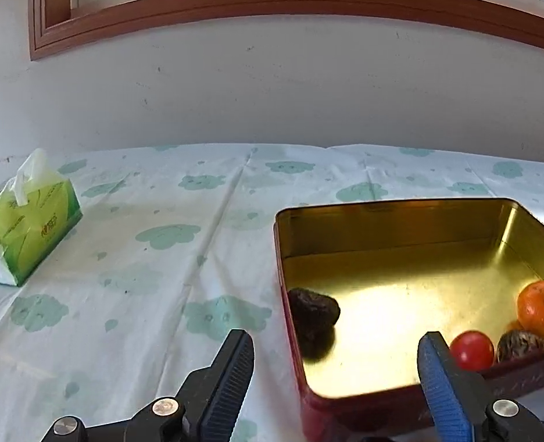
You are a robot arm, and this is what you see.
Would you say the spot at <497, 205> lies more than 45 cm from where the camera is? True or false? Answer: false
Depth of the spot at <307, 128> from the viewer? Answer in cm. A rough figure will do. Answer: around 68 cm
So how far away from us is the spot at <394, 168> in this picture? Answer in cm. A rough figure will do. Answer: around 48 cm
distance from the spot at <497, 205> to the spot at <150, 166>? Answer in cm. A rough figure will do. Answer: around 47 cm
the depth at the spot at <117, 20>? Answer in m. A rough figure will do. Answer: around 0.61 m
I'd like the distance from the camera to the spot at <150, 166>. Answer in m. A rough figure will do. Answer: around 0.52 m
